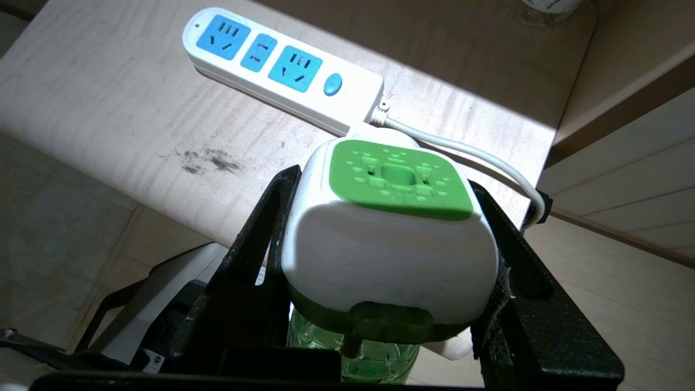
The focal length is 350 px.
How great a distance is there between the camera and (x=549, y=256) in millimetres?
977

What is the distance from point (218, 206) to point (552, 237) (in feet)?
3.236

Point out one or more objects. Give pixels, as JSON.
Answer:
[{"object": "translucent green bottle", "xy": [353, 353]}]

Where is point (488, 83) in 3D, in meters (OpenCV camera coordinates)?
(0.119, -0.094, 0.298)

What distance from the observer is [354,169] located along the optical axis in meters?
0.088

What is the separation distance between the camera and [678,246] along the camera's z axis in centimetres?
78.0

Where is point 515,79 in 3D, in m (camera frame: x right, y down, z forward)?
(0.142, -0.098, 0.299)

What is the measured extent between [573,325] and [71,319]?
3.925 ft

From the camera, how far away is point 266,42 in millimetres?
277

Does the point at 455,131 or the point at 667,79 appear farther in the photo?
the point at 455,131

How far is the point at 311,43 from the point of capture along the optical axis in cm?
30.9

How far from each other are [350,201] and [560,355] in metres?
0.049

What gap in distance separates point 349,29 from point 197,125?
0.155 m

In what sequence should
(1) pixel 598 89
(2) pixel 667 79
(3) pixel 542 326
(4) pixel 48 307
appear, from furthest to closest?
(4) pixel 48 307
(1) pixel 598 89
(2) pixel 667 79
(3) pixel 542 326

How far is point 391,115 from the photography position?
0.292 m

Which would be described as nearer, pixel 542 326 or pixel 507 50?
pixel 542 326

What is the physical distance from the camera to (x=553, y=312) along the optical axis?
0.071m

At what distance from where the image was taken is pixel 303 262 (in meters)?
0.077
